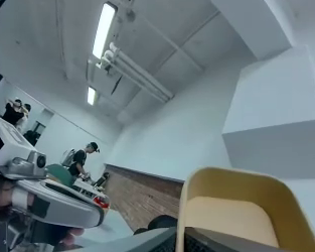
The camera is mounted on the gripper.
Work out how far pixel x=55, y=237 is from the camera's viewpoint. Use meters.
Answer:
0.136 m.
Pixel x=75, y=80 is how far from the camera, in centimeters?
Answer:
501.4 cm.
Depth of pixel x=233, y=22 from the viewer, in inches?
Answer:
26.3 in.
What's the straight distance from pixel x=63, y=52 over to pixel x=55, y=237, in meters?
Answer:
5.013 m.
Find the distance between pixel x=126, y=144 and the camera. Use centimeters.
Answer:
346.7 cm.
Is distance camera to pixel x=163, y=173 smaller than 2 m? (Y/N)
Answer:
Y.
